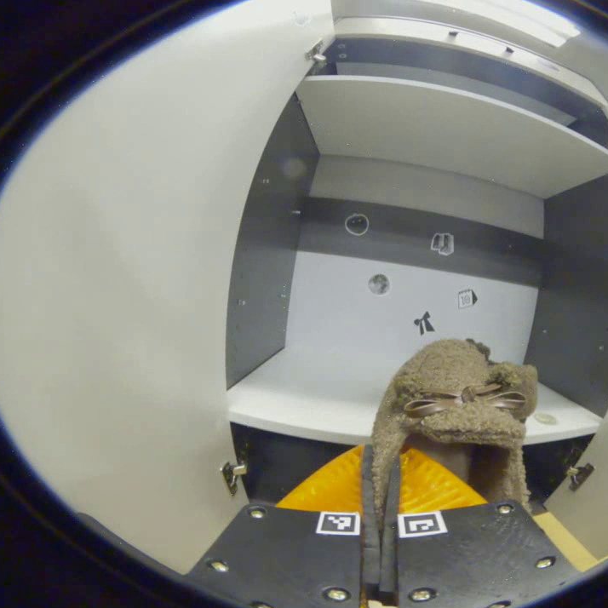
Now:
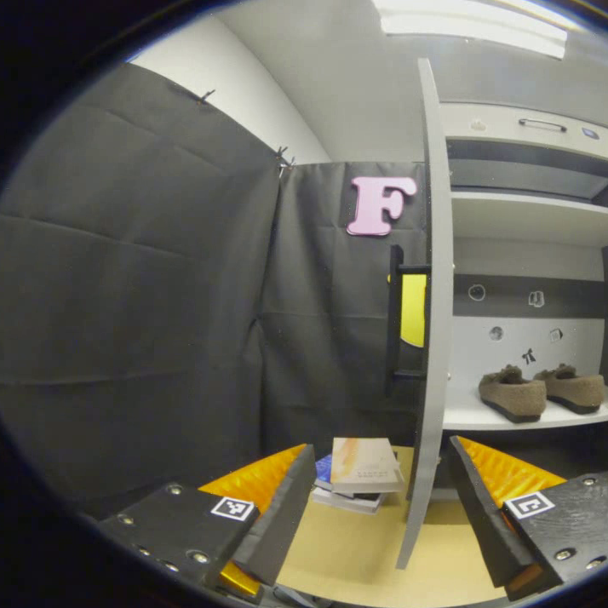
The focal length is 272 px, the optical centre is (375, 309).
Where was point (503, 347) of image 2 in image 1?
[388, 304]
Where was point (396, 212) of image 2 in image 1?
hidden
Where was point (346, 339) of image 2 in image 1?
hidden
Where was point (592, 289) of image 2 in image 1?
[525, 245]
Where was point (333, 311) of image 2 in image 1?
hidden
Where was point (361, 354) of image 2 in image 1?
hidden
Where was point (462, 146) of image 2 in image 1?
[371, 48]
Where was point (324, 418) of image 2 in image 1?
hidden
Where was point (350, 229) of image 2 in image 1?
hidden
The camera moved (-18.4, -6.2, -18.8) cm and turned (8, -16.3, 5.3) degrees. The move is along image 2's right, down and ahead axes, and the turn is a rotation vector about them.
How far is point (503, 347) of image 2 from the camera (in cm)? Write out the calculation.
In image 1: (388, 304)
Lens distortion: too large to triangulate
Depth by eye ≈ 68.1 cm
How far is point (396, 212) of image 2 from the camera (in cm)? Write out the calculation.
In image 1: hidden, so can't triangulate
Depth by eye ≈ 109.4 cm
